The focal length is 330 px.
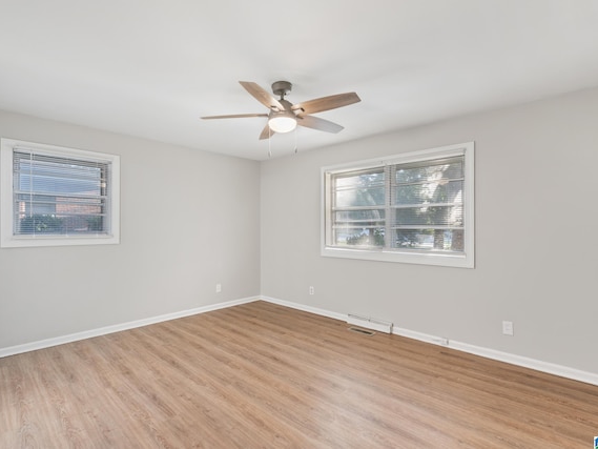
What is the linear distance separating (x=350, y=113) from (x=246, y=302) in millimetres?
3601

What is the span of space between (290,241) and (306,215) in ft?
1.78

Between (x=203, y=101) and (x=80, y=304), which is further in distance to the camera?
(x=80, y=304)

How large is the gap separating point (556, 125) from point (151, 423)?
162 inches

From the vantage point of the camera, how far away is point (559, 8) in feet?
6.09

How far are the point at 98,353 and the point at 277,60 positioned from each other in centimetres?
336

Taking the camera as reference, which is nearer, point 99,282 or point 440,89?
point 440,89

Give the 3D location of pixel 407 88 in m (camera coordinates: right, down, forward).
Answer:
(0.93, -1.17, 2.87)

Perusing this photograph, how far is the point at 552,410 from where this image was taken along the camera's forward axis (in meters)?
2.43

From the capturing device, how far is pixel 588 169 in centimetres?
291

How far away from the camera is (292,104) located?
9.32 ft

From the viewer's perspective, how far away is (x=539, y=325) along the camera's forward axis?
10.2 ft

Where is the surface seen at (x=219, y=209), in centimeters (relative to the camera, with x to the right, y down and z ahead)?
(-129, -24, 525)

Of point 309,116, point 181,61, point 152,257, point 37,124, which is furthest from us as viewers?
point 152,257

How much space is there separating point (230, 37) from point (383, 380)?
9.57ft

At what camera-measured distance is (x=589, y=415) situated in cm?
238

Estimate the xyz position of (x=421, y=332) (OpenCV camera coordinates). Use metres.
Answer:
(1.43, 1.27, 3.88)

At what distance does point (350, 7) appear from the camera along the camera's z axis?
1832 mm

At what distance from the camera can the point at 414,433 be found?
2159 mm

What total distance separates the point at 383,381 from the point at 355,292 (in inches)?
67.9

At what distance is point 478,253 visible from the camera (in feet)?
11.4

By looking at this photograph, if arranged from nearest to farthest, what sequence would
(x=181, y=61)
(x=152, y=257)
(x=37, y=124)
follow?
1. (x=181, y=61)
2. (x=37, y=124)
3. (x=152, y=257)

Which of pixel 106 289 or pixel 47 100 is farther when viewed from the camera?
pixel 106 289
